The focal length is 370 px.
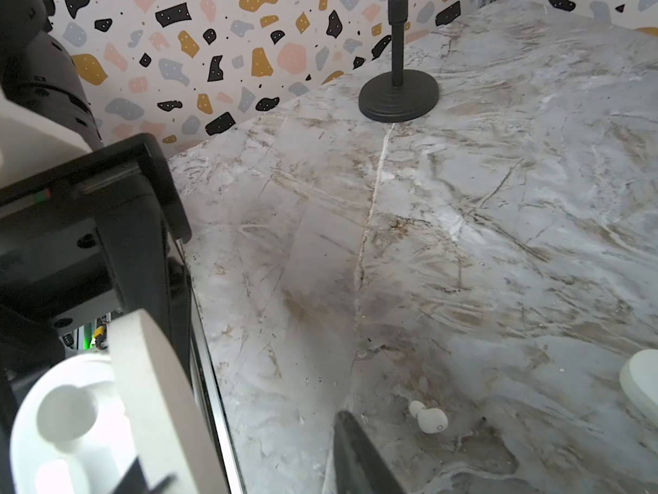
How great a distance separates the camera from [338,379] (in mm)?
345

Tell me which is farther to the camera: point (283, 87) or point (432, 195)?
point (283, 87)

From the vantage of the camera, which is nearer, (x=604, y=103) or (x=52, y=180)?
(x=52, y=180)

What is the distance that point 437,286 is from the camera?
1.285ft

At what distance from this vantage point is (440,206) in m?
0.45

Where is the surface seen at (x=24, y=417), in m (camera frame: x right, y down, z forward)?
(-0.083, 0.044, 0.088)

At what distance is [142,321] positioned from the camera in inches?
3.06

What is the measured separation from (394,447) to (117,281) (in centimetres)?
27.0

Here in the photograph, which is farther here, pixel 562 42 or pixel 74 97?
pixel 562 42

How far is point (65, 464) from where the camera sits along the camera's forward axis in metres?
0.09

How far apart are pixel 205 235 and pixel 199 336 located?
137mm

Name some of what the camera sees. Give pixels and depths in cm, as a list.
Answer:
- marble table (535,211): 43.3 cm

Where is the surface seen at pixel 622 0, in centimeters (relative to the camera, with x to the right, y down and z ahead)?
(42.5, -34.5, 62.1)

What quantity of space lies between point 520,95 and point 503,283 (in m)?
0.30

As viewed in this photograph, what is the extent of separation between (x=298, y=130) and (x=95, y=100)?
345mm

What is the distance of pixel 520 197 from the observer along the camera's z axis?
44.8 centimetres

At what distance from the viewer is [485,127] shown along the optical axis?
0.52 m

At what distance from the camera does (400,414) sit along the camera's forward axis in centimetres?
32.6
